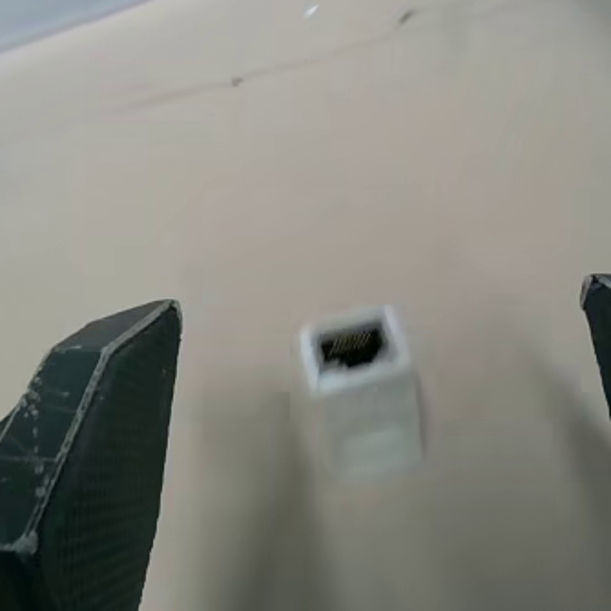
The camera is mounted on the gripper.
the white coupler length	30 millimeters
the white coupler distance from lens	121 millimeters
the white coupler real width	18 millimeters
